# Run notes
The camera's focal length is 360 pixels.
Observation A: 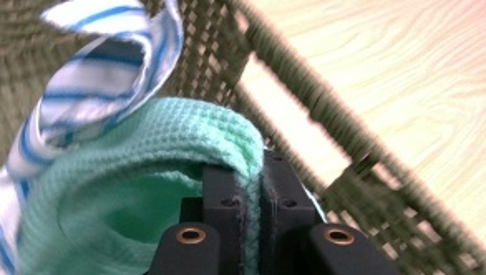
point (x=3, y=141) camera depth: 9.0 inches.
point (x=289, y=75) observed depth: 7.0 inches.
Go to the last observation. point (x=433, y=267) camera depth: 6.0 inches.
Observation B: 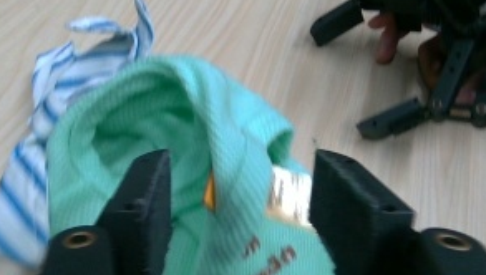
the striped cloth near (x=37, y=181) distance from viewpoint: 6.9 inches.
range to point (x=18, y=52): 9.2 inches.
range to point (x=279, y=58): 11.5 inches.
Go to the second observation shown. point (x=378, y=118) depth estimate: 9.5 inches.
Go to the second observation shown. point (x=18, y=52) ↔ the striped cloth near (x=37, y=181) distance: 4.4 inches.
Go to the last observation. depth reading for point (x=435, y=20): 10.2 inches.
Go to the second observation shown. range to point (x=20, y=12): 10.0 inches.
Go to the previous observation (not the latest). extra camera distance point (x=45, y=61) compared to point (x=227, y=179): 7.4 inches.
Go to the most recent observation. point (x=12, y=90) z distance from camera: 8.5 inches.
